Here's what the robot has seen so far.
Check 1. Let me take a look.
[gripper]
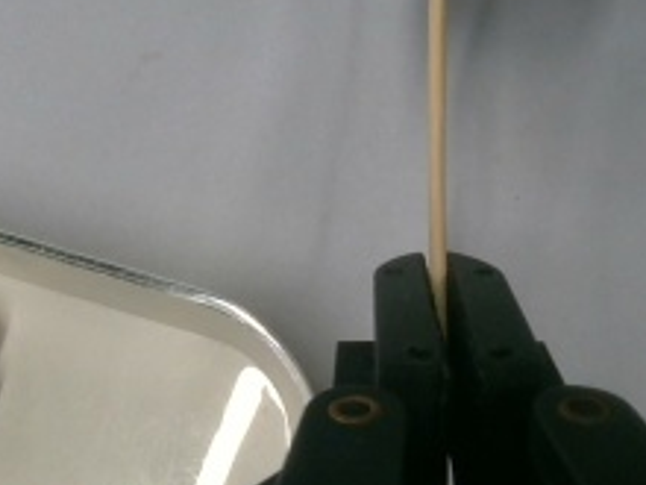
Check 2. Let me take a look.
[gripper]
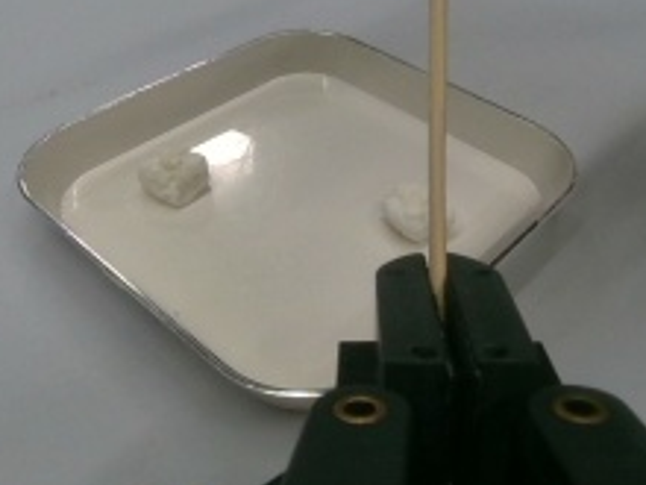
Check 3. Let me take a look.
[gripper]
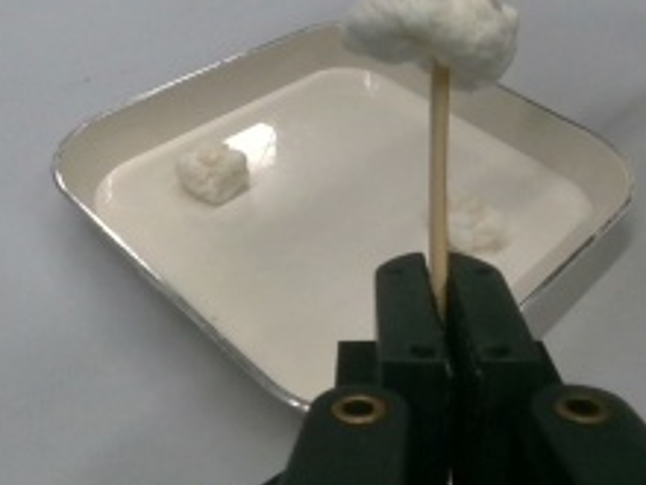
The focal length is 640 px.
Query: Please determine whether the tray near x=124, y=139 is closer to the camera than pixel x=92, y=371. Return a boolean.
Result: False
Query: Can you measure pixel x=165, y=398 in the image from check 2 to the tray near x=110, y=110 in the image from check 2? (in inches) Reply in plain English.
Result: Straight line: 4.6 inches.
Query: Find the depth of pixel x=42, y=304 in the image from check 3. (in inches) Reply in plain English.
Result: The depth is 7.5 inches.
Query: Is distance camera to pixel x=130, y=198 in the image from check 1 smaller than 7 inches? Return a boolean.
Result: True
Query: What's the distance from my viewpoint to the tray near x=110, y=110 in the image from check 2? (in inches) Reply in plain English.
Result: About 9.5 inches.
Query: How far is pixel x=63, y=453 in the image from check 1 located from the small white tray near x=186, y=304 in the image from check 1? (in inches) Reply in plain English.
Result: Straight line: 1.8 inches.
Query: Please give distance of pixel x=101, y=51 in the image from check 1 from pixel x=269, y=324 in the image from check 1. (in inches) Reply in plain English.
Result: Best guess: 2.8 inches.
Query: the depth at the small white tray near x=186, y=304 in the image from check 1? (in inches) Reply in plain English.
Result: Close to 4.6 inches.
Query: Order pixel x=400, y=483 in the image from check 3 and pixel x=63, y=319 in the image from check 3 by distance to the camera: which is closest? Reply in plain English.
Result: Pixel x=400, y=483 in the image from check 3 is the nearer one.
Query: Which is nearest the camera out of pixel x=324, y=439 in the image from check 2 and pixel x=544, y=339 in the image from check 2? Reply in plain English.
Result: The nearer one is pixel x=324, y=439 in the image from check 2.
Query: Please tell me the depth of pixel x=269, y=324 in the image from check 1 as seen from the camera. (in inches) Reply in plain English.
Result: I'd estimate 5.2 inches.
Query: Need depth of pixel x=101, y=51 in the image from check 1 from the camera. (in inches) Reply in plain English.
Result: 5.7 inches or so.
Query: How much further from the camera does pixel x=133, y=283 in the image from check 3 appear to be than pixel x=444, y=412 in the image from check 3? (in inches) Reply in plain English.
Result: My estimate is 4.7 inches.
